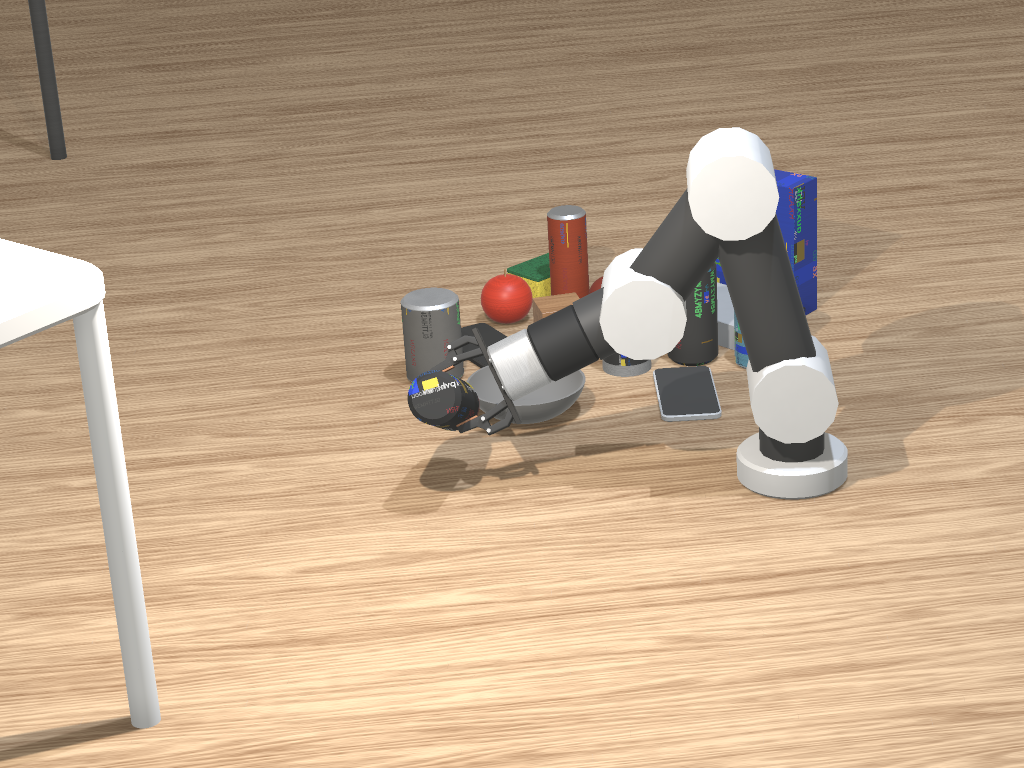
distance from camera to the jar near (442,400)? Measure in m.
2.42 m

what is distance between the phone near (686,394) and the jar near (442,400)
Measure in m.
0.41 m

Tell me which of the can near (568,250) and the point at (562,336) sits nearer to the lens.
The point at (562,336)

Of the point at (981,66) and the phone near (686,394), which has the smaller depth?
The phone near (686,394)

